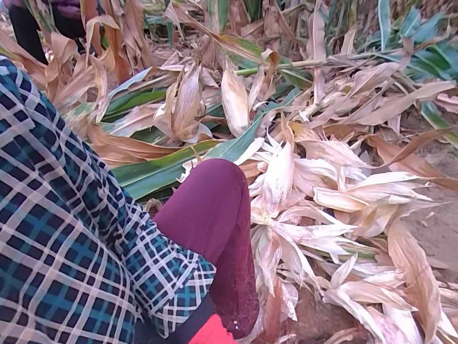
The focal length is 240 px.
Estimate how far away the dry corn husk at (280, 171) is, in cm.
65.7
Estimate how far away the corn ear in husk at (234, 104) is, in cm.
82.8
